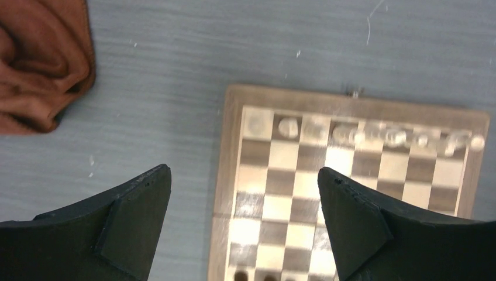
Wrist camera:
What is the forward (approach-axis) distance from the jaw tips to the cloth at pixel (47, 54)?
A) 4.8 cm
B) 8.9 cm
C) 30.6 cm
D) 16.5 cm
D) 16.5 cm
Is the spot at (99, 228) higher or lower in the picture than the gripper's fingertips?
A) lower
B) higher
A) lower
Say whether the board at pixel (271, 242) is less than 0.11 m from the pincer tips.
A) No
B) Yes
A) No
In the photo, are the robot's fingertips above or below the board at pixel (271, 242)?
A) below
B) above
B) above
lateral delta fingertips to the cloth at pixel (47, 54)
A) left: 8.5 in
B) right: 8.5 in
A) left: 8.5 in
